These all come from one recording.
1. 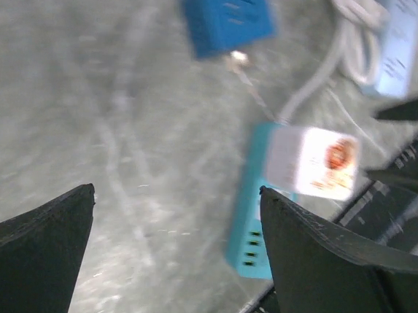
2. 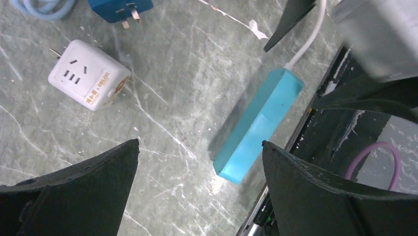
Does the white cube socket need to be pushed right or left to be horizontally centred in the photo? Right.
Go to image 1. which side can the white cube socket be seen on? Right.
